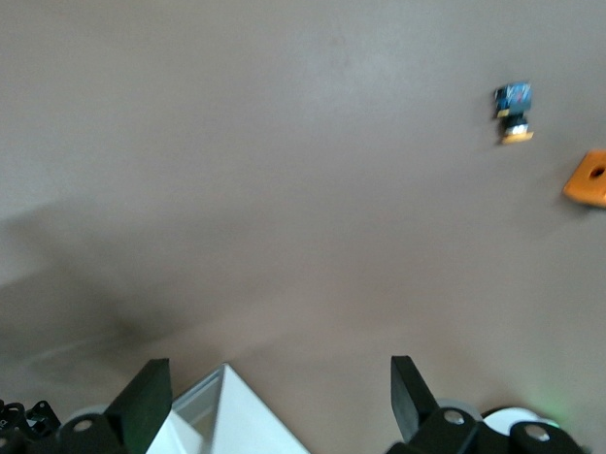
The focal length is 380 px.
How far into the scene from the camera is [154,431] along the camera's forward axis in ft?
0.44

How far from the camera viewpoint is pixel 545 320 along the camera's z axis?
2.039 ft

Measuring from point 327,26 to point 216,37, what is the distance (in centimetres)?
14.5

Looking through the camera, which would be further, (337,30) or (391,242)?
(391,242)

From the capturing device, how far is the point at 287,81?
499 millimetres

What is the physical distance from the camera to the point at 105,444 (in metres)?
0.10

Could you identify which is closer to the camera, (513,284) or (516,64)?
(516,64)

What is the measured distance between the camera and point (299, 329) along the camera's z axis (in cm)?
57.7

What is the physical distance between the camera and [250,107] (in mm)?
501

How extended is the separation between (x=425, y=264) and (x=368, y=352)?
16.8cm

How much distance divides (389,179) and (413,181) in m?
0.04

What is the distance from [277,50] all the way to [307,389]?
1.658 feet

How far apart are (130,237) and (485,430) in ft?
1.67

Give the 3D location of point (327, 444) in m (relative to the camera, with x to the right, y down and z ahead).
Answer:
(0.042, 0.367, 0.628)

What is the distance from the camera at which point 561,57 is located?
1.730ft

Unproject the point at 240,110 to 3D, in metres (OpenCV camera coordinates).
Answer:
(-0.083, -0.156, 0.500)

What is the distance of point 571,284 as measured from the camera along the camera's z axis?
61.1 centimetres

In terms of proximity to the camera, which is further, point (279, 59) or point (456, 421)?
point (279, 59)

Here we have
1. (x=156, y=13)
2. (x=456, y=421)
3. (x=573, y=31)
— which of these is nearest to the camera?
(x=456, y=421)

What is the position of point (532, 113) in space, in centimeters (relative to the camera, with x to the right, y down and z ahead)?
(33.5, -16.5, 54.1)

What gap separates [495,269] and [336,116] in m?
0.35

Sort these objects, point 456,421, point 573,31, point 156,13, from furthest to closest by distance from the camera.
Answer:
point 573,31 → point 156,13 → point 456,421

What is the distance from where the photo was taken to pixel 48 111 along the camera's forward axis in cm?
47.7
